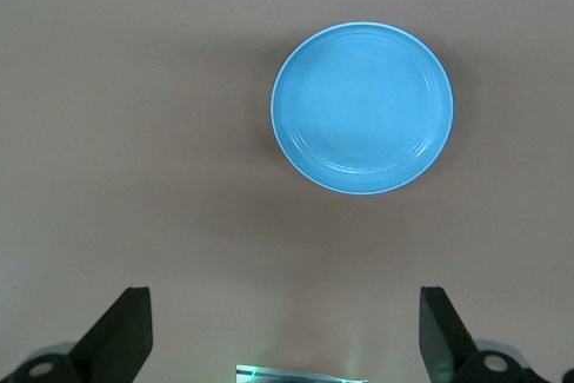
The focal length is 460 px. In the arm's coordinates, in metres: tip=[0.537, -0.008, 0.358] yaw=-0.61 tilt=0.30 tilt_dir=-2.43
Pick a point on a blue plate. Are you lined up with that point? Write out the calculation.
Blue plate: at (362, 96)
Going straight down, the gripper lands at: (329, 59)
Error right in the picture ≈ 0.036 m
Error up in the picture ≈ -0.042 m
Picture right, in the arm's axes = (cos(yaw), sin(yaw)) = (cos(-0.61), sin(-0.61)) = (0.820, -0.573)
Picture up, in the arm's axes = (-sin(yaw), cos(yaw)) = (0.573, 0.820)
Move = error right · picture right + error up · picture up = 0.036 · (0.820, -0.573) + (-0.042) · (0.573, 0.820) = (0.005, -0.055) m
New position = tip + move = (0.537, -0.008) + (0.005, -0.055) = (0.542, -0.063) m
Length of the move = √(0.005² + (-0.055)²) = 0.055 m
Lined up (within 0.02 m)? 0.055 ≥ 0.02, so no
